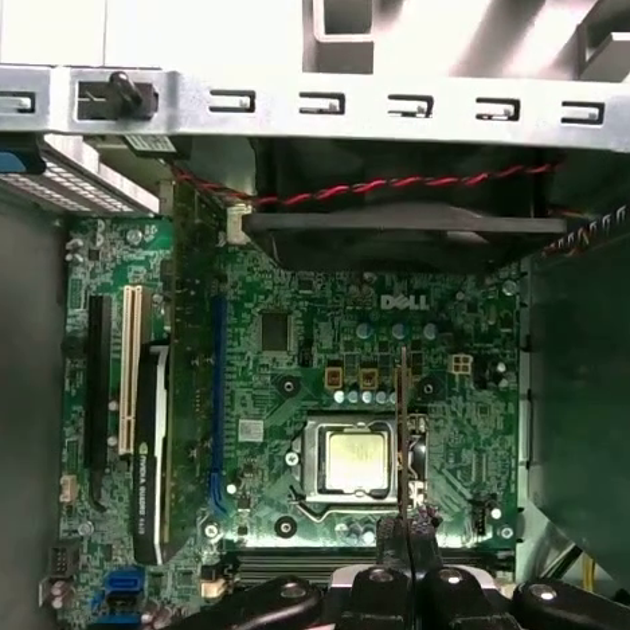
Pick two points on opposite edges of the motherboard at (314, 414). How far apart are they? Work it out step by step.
True span ≈ 24.2 cm
Edges: (63, 414), (516, 414)
Span in the image = 516 - 63 = 453 px
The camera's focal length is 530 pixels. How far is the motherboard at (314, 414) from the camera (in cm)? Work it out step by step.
Distance = focal length · true span / span in the image = 530 · 24.2 / 453 = 28.3 cm
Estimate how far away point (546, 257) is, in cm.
27.7
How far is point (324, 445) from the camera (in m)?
0.28
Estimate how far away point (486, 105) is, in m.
0.13
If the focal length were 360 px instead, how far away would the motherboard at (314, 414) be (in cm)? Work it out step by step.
Distance = focal length · true span / span in the image = 360 · 24.2 / 453 = 19.2 cm
